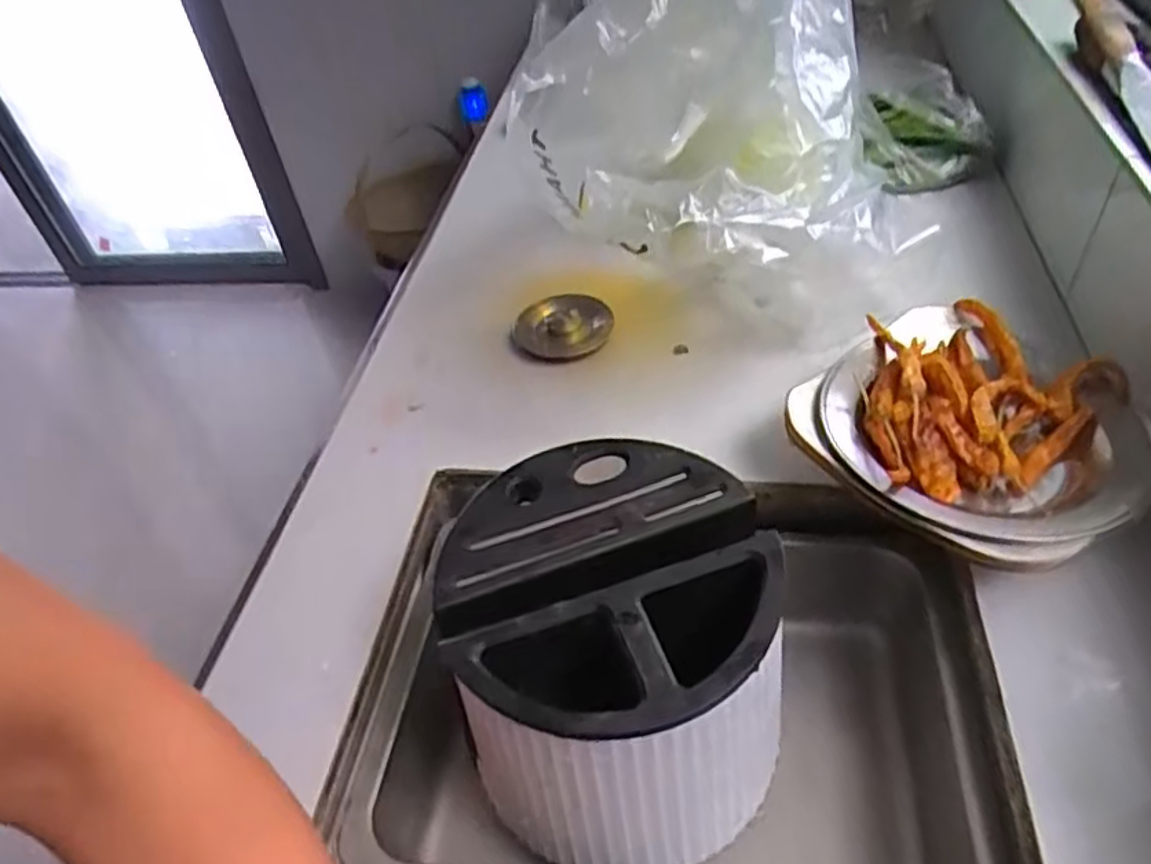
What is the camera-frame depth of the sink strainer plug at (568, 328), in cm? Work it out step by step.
Opposite edges: (512, 328), (613, 328)
Real size parallel to the image plane ≈ 8.4 cm
Size in pixels = 613 - 512 = 101 px
Focal length ≈ 790 px
Distance = focal length × real size / size in pixels = 790 × 8.4 / 101 = 65.7 cm
